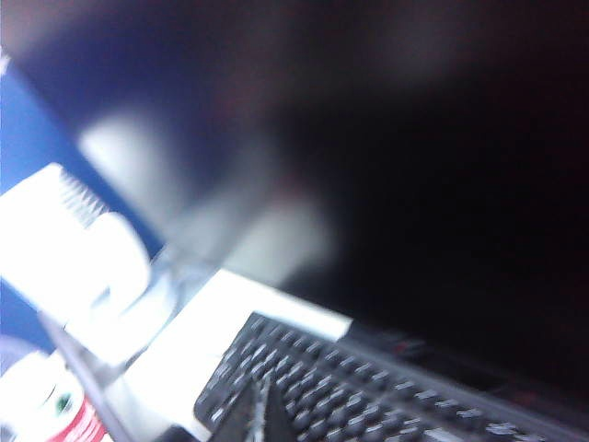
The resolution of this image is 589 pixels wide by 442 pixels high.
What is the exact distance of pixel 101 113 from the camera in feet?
1.079

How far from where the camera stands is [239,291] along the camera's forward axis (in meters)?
0.618

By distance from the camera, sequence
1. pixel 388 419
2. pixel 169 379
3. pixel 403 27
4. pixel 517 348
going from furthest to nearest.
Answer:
pixel 169 379 → pixel 388 419 → pixel 517 348 → pixel 403 27

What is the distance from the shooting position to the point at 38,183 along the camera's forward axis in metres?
0.613

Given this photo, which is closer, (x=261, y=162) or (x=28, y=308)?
(x=261, y=162)

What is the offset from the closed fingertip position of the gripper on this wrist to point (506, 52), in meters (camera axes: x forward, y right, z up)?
(0.031, 0.071, 0.088)

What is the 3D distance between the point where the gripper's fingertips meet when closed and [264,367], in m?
0.396

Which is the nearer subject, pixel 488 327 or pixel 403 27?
pixel 403 27

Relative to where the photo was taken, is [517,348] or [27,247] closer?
[517,348]

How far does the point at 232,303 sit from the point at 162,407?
0.518 ft

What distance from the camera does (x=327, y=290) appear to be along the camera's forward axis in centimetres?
32.3

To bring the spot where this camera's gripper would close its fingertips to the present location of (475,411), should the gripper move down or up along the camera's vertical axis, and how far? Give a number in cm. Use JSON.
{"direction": "down", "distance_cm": 12.1}

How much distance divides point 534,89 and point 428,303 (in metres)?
0.150

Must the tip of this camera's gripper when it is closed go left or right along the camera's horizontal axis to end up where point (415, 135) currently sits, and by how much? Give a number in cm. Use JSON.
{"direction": "right", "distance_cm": 5.5}

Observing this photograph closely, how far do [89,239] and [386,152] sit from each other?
0.525 meters

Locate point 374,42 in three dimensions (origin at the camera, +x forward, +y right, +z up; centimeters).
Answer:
(15.0, 2.6, 6.3)

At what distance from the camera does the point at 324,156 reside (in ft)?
0.682

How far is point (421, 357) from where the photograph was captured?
397 mm

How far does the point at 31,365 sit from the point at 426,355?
0.403 metres

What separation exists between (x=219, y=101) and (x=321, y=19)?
88mm

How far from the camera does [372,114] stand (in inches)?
6.81

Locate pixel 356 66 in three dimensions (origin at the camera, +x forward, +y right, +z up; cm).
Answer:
(16.1, 2.2, 5.9)

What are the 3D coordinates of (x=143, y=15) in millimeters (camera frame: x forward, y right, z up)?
(213, -79, 104)

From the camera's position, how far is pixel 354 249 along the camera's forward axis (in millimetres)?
254

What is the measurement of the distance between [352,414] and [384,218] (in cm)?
25.1

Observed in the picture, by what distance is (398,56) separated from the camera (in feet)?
0.485

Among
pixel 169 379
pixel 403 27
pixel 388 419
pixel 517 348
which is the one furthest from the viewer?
pixel 169 379
